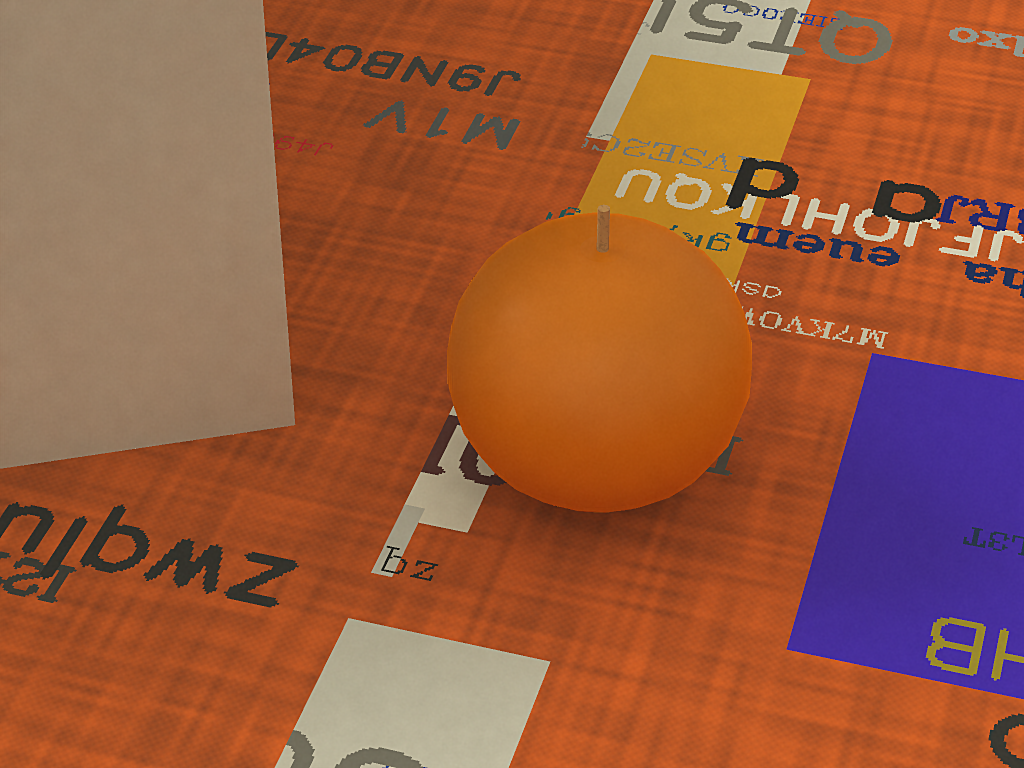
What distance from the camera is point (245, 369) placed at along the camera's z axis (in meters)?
0.520

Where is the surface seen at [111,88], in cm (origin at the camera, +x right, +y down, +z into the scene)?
(-7.9, -5.8, 46.9)

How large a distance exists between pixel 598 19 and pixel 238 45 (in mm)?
219

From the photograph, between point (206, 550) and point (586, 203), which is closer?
point (206, 550)

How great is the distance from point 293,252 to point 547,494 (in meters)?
0.125

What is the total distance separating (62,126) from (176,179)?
0.027 meters

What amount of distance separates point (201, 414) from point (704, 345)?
0.389ft

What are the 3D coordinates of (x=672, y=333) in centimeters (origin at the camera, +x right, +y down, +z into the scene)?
(3.2, -1.0, 47.5)

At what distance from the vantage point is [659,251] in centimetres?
48.6

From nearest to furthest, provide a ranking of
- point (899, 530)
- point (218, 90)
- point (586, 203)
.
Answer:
point (218, 90)
point (899, 530)
point (586, 203)

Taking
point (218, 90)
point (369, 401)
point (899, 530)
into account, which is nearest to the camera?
point (218, 90)

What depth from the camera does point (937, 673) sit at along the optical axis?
47.4 cm

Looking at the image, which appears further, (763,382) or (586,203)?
(586,203)

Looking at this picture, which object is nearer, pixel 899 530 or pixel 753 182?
pixel 899 530

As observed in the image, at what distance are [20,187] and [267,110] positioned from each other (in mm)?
52

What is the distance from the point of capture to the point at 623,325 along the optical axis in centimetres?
47.3

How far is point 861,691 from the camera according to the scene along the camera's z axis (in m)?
0.471

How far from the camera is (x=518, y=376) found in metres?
0.476

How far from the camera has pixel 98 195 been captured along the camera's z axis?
48.4cm

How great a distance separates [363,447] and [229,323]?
0.138 feet

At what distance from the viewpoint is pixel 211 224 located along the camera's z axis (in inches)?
19.46

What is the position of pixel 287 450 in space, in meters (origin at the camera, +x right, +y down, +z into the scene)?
(-0.050, 0.015, 0.527)

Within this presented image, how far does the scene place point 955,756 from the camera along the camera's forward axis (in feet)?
1.501
